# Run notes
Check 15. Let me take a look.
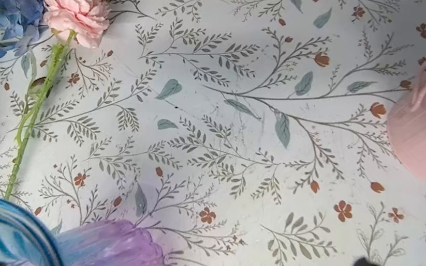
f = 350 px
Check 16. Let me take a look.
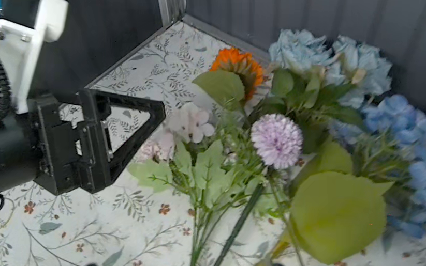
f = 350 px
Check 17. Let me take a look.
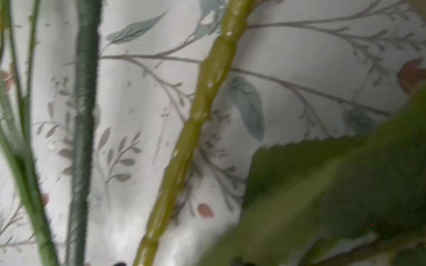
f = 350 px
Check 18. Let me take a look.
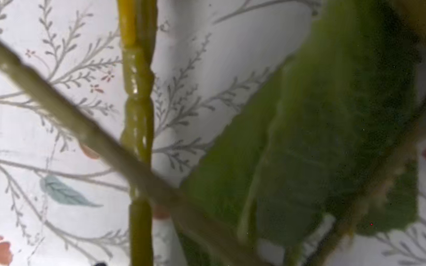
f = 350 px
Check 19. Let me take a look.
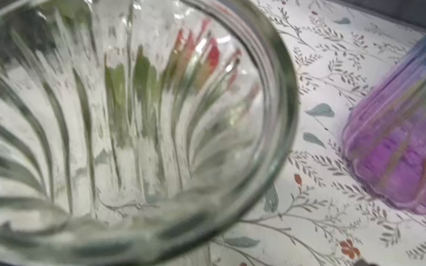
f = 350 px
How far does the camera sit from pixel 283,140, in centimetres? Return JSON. {"result_cm": 8.4}
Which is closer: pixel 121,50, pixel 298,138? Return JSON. {"result": "pixel 121,50"}
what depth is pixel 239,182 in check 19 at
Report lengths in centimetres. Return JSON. {"result_cm": 7.6}
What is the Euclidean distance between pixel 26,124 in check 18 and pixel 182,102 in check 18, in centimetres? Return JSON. {"result_cm": 5.7}
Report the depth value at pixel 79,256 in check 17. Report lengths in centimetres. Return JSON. {"result_cm": 13.5}
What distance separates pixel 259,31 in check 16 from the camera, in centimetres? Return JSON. {"result_cm": 70.6}
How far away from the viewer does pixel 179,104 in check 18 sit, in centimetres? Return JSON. {"result_cm": 11.5}
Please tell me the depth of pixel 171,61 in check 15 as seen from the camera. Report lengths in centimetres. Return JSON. {"result_cm": 40.2}
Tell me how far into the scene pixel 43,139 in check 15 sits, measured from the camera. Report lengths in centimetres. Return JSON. {"result_cm": 38.2}
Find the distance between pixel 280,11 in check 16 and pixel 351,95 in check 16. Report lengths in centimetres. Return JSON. {"result_cm": 21.5}
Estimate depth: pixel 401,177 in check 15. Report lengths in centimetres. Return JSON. {"result_cm": 35.7}
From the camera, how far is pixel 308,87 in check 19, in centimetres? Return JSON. {"result_cm": 39.9}
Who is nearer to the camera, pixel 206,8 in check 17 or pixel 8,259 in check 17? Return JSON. {"result": "pixel 206,8 in check 17"}
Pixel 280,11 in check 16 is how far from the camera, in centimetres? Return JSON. {"result_cm": 64.0}
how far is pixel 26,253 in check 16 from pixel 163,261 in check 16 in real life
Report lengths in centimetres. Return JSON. {"result_cm": 19.2}
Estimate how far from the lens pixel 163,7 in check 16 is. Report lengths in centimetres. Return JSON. {"result_cm": 79.9}
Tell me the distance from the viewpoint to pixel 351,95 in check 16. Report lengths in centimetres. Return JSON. {"result_cm": 51.7}
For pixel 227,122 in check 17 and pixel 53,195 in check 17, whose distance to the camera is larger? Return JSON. {"result": "pixel 53,195 in check 17"}
